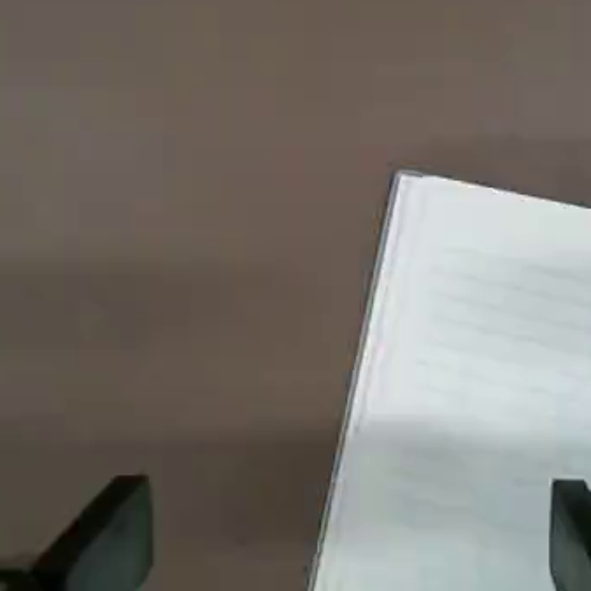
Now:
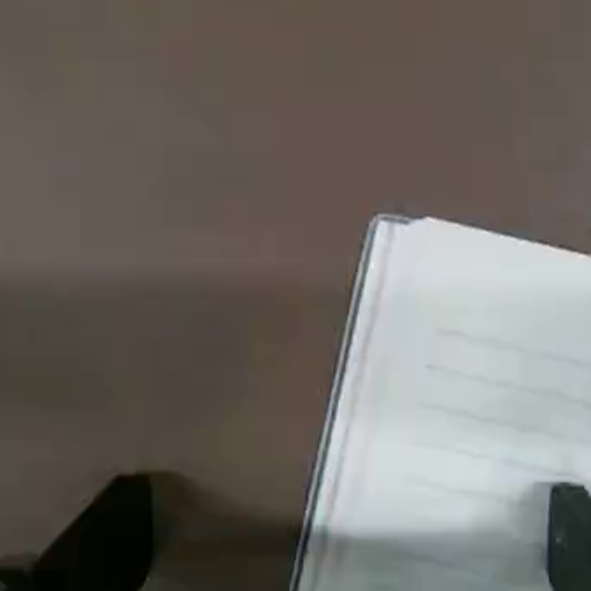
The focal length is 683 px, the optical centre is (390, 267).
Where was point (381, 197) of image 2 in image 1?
[402, 160]
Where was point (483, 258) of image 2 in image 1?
[466, 198]
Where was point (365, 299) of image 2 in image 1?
[393, 224]
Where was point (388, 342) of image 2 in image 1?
[408, 251]
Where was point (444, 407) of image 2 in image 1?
[442, 290]
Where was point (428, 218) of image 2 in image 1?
[432, 173]
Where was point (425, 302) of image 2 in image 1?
[430, 225]
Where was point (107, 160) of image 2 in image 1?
[226, 137]
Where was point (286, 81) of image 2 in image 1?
[341, 86]
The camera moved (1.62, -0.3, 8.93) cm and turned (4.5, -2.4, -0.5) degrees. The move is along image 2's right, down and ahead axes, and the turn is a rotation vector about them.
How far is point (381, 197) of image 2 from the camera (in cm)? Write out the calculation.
Same point in image 1: (402, 160)
Lens distortion: small
Without the rotation = (402, 160) rotated by (-4.5, 2.4, 0.5) degrees = (431, 215)
Parallax in x = 431 - 381 = 50 px
Pixels from centre = 431 - 390 = 41 px
Depth = (focal length * move right - pixels from centre * move ahead) / parallax = (683 * 1.62 - 41 * 8.93) / 50 = (1106.46 - 366.13) / 50 = 740.33 / 50 = 14.8 cm
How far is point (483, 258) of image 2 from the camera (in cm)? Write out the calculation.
Same point in image 1: (466, 198)
Lens distortion: small
Without the rotation = (466, 198) rotated by (-4.5, 2.4, 0.5) degrees = (495, 252)
Parallax in x = 495 - 483 = 12 px
Pixels from centre = 495 - 390 = 105 px
Depth = (focal length * move right - pixels from centre * move ahead) / parallax = (683 * 1.62 - 105 * 8.93) / 12 = (1106.46 - 937.65) / 12 = 168.81 / 12 = 14.1 cm
